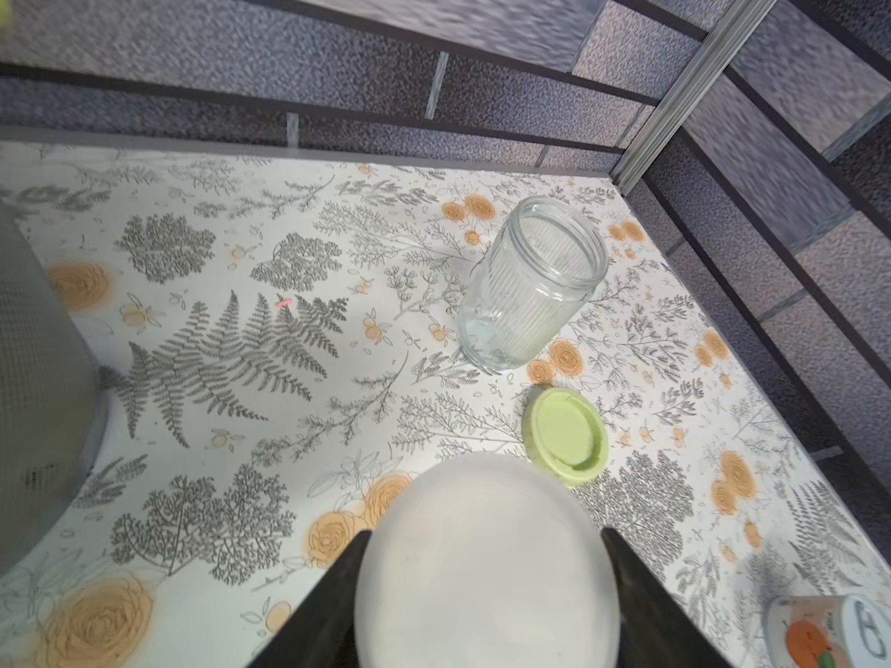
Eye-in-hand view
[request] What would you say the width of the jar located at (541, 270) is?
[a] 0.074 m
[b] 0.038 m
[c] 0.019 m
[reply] [a] 0.074 m
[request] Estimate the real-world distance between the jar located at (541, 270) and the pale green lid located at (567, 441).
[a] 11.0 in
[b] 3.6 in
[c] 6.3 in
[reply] [c] 6.3 in
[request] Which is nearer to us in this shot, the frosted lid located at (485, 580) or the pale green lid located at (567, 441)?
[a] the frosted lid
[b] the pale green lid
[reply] [a] the frosted lid
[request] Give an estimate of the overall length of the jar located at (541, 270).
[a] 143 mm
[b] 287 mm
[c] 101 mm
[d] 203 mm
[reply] [a] 143 mm
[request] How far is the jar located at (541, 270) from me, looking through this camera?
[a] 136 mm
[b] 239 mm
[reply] [b] 239 mm
